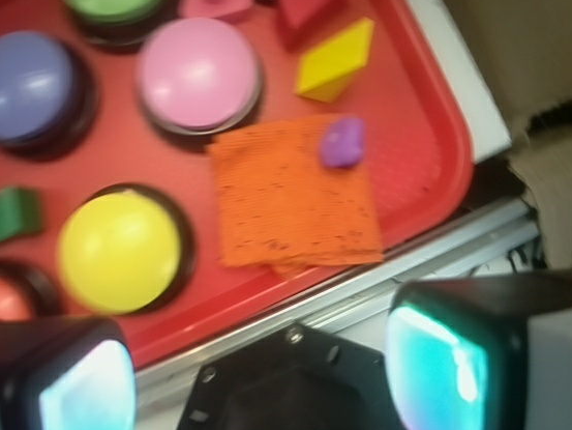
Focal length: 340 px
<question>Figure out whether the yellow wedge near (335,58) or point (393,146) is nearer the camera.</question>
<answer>The yellow wedge near (335,58) is nearer.</answer>
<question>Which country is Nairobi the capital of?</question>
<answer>Kenya</answer>
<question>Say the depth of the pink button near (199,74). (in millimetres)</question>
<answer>202 millimeters from the camera.</answer>
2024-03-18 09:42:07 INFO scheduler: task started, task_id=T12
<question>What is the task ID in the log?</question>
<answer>T12</answer>
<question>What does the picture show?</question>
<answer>A robot gripper's view of a red tray holding colourful round buttons, small blocks and a piece of cloth.</answer>
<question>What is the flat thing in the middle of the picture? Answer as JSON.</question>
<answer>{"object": "orange cloth"}</answer>
